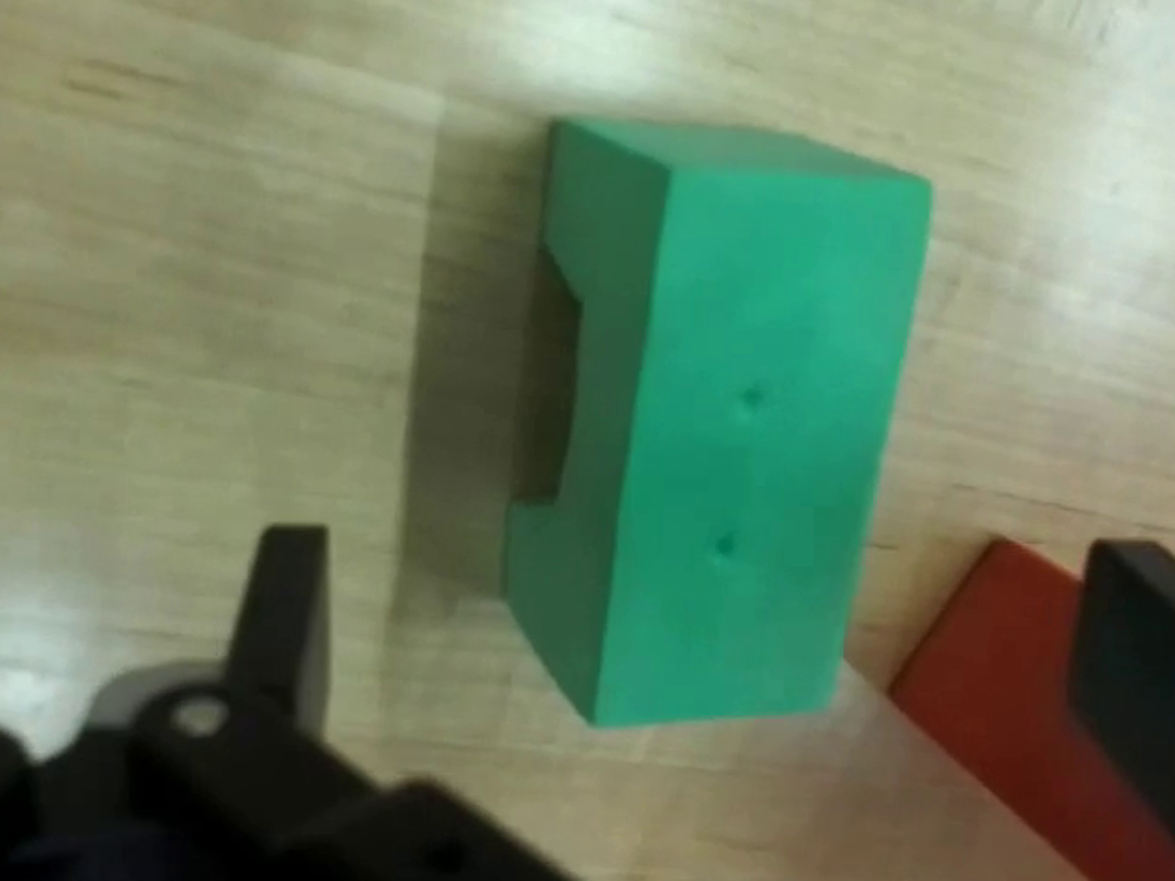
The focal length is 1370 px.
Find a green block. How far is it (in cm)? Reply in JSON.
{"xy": [732, 233], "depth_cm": 15.5}
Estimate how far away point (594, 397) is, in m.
0.172
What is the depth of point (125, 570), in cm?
19.4
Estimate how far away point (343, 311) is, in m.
0.189
